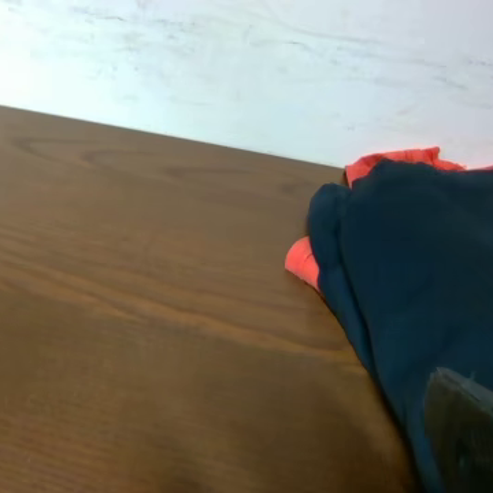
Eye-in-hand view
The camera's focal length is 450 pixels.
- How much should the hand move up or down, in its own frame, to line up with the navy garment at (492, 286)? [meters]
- 0.080 meters down
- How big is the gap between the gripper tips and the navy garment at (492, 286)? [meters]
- 0.287 meters
